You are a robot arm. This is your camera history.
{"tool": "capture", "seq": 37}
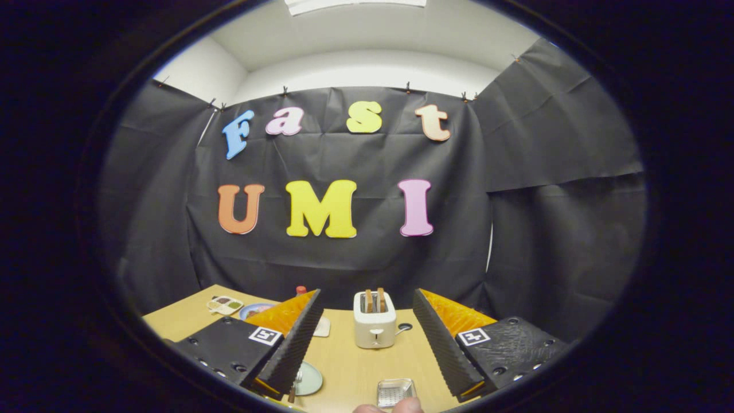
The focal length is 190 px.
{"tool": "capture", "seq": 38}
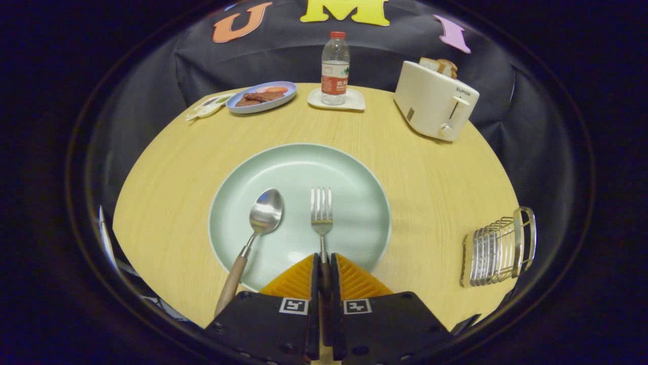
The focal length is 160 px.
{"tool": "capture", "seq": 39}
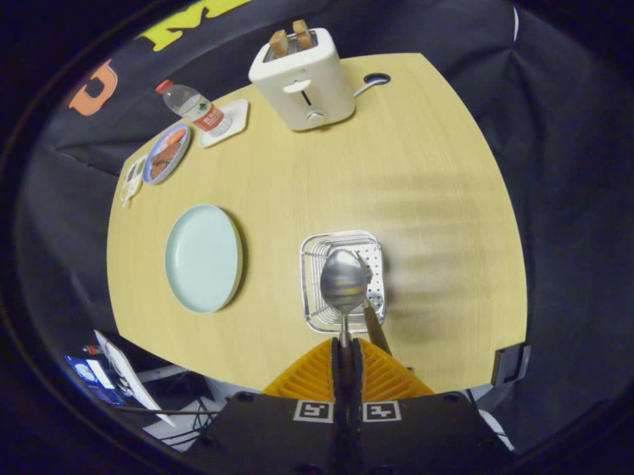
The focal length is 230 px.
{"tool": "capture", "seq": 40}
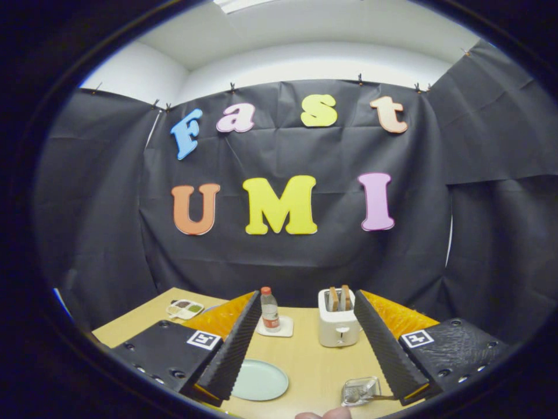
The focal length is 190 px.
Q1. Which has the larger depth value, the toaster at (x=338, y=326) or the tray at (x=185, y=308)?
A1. The tray

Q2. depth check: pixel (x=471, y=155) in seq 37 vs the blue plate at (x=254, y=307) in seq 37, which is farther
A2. Pixel (x=471, y=155) in seq 37

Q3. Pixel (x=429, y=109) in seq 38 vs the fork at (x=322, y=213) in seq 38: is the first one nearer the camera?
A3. No

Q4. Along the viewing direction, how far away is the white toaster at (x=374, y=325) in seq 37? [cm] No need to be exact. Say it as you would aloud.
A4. Forty-one centimetres

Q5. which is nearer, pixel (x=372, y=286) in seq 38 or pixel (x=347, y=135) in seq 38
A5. Pixel (x=372, y=286) in seq 38

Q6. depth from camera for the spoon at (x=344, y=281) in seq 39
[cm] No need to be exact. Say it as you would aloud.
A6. Sixteen centimetres

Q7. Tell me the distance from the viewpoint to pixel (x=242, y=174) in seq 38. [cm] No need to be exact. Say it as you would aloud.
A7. Nineteen centimetres

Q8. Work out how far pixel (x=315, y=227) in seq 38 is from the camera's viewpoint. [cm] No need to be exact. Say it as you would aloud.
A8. Seventeen centimetres

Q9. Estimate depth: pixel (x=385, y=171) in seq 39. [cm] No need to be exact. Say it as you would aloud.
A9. Thirty-two centimetres

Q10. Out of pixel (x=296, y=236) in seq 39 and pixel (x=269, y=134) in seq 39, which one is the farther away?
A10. Pixel (x=269, y=134) in seq 39

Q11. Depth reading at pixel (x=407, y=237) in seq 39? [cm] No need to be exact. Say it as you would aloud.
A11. Twenty-nine centimetres

